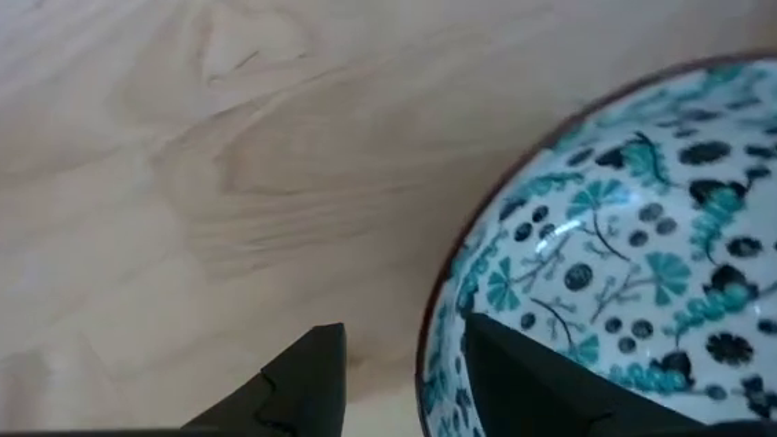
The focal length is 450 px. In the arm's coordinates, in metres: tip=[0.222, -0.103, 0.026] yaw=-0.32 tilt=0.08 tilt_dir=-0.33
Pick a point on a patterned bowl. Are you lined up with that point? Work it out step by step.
Patterned bowl: pixel (644, 261)
Spot straight below the gripper: (381, 270)
Gap right in the image: about 0.083 m
Gap up in the image: about 0.004 m
Image right, in the arm's axes = (cos(yaw), sin(yaw)) = (cos(-0.32), sin(-0.32)) = (0.949, -0.315)
Image up, in the arm's axes = (-sin(yaw), cos(yaw)) = (0.315, 0.949)
Move = gap right * image right + gap up * image up = 0.083 * (0.949, -0.315) + 0.004 * (0.315, 0.949) = (0.080, -0.022) m
New position = tip + move = (0.222, -0.103) + (0.080, -0.022) = (0.302, -0.125) m
Distance to move = sqrt(0.080^2 + (-0.022)^2) = 0.083 m
Lined up (within 0.02 m)? 0.083 >= 0.02, so no
